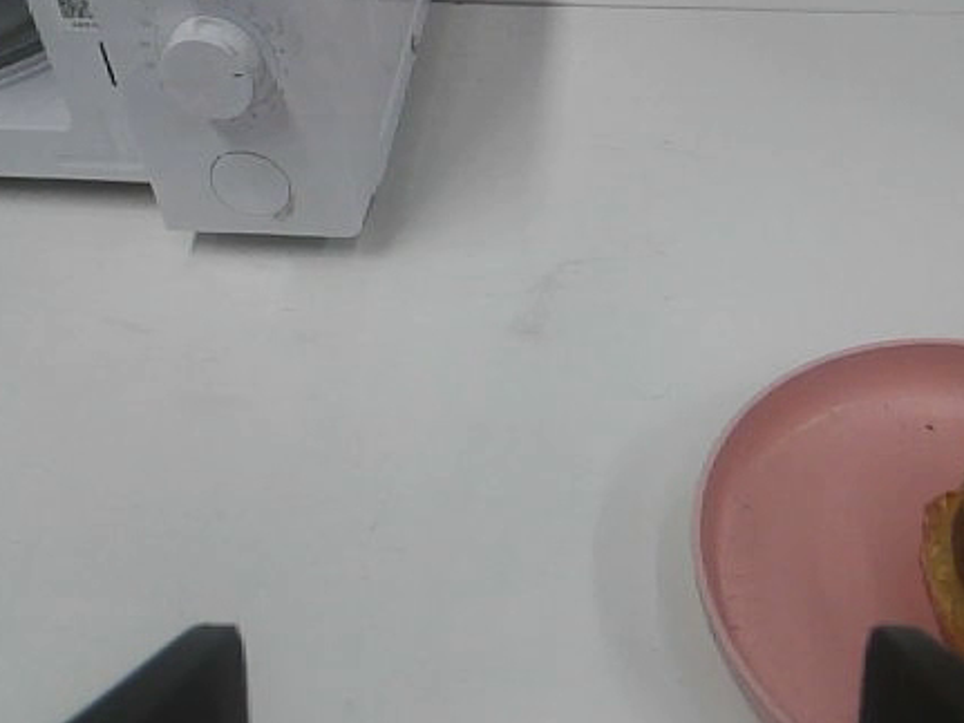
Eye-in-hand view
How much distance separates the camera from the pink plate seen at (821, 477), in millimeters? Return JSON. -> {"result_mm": 435}
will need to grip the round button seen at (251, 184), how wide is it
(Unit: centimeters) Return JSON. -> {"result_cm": 3.6}
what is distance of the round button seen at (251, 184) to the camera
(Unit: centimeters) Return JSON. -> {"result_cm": 50.2}
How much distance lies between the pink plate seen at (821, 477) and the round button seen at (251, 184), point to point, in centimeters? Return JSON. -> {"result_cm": 28.0}
